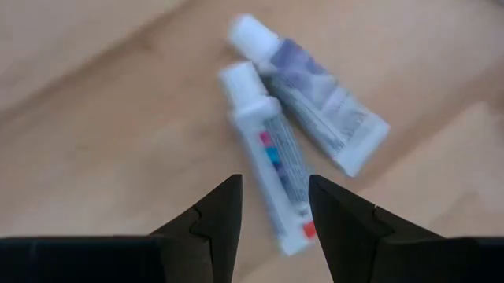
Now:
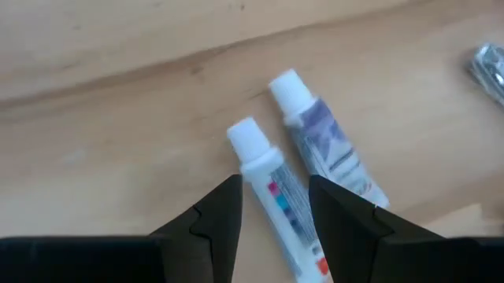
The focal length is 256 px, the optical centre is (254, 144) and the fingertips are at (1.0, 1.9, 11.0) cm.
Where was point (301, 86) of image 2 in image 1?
[263, 29]
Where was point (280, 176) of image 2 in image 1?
[275, 127]
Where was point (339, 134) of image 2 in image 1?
[317, 70]
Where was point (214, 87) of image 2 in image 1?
[174, 58]
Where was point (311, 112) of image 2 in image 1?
[282, 54]
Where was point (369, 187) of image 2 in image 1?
[365, 117]
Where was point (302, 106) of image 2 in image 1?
[271, 50]
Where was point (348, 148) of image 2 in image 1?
[332, 82]
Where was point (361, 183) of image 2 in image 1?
[356, 116]
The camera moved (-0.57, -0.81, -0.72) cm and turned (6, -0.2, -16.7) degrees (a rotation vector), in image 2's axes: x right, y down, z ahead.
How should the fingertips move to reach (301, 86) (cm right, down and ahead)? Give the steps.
Match in image 1: (263, 29)
Lens distortion: small
With the camera's turn undone = (263, 29) rotated by (-6, 0.2, 16.7) degrees = (291, 67)
Parallax in y = 67 - 86 = -19 px
Pixels from centre = 67 - 144 = -77 px
Depth = (focal length · move down - pixels from centre · move ahead) / parallax = (256 · (-0.81) - (-77) · (-0.72)) / (-19) = (-207.36 - 55.44) / (-19) = -262.8 / (-19) = 13.8 cm
Right of the camera = (x - centre x) · depth / focal length = (301 - 254) · 13.8 / 256 = 2.5 cm
Down from the camera = (y - centre y) · depth / focal length = (86 - 144) · 13.8 / 256 = -3.1 cm
Offset = (right, down, depth) - fingertips = (2.5, -3.1, 13.8) - (1.0, 1.9, 11.0) = (1.5, -5.0, 2.8) cm
If I closed now, would that point be between the fingertips? no
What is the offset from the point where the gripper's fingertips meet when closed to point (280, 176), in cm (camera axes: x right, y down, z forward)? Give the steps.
Match in image 1: (275, 127)
Lens distortion: small
With the camera's turn undone = (275, 127) rotated by (-6, 0.2, 16.7) degrees = (276, 160)
Parallax in y = 160 - 176 = -16 px
Pixels from centre = 160 - 144 = 16 px
Depth = (focal length · move down - pixels from centre · move ahead) / parallax = (256 · (-0.81) - 16 · (-0.72)) / (-16) = (-207.36 - (-11.52)) / (-16) = -195.84 / (-16) = 12.2 cm
Right of the camera = (x - centre x) · depth / focal length = (280 - 254) · 12.2 / 256 = 1.2 cm
Down from the camera = (y - centre y) · depth / focal length = (176 - 144) · 12.2 / 256 = 1.5 cm
Offset = (right, down, depth) - fingertips = (1.2, 1.5, 12.2) - (1.0, 1.9, 11.0) = (0.2, -0.4, 1.2) cm
If I closed now, would that point be between the fingertips? maybe
